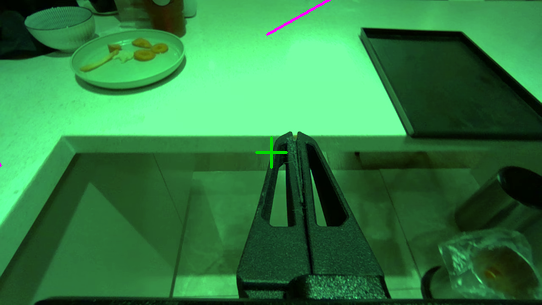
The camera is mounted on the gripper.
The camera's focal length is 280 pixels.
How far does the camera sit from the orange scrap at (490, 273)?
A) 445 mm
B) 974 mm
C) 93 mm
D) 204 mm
B) 974 mm
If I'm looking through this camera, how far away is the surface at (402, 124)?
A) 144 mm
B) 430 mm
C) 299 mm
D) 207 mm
B) 430 mm
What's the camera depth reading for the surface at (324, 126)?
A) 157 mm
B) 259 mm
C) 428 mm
C) 428 mm
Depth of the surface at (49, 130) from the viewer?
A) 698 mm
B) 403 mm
B) 403 mm
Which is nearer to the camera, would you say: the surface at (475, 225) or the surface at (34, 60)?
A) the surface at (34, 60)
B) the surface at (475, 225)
A) the surface at (34, 60)
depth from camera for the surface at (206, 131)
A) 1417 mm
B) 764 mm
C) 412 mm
C) 412 mm
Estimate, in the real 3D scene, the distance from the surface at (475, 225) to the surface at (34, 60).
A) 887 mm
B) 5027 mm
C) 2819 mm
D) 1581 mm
D) 1581 mm
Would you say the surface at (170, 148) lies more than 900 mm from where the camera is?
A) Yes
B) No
B) No
